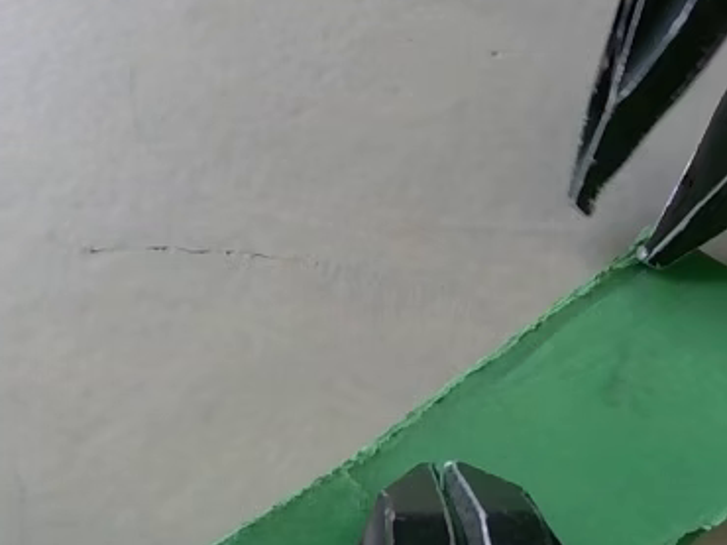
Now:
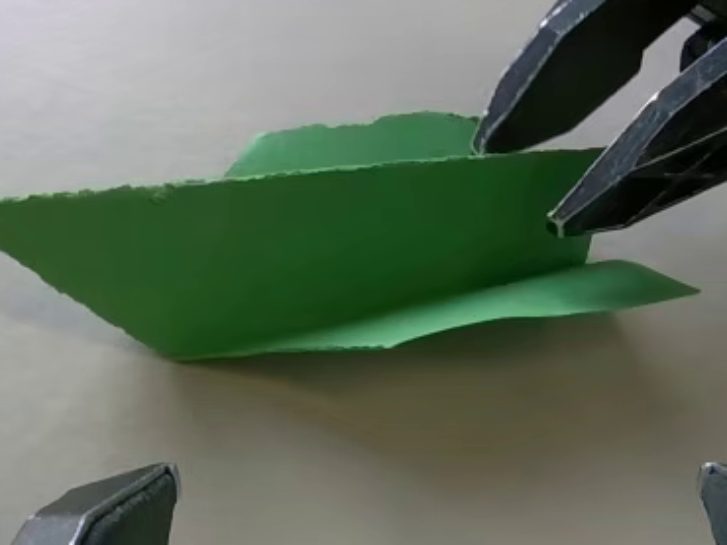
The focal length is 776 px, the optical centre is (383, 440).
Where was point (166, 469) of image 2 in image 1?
on the gripper
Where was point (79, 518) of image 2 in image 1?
on the gripper
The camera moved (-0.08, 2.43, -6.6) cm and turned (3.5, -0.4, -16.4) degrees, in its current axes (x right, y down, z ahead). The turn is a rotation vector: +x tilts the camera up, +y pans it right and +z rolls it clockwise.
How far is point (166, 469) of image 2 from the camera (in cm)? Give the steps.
Same point in image 1: it moves with the camera, so can't triangulate
Depth ≈ 9.7 cm
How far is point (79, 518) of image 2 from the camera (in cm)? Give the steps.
Same point in image 1: it moves with the camera, so can't triangulate
Depth ≈ 7.5 cm
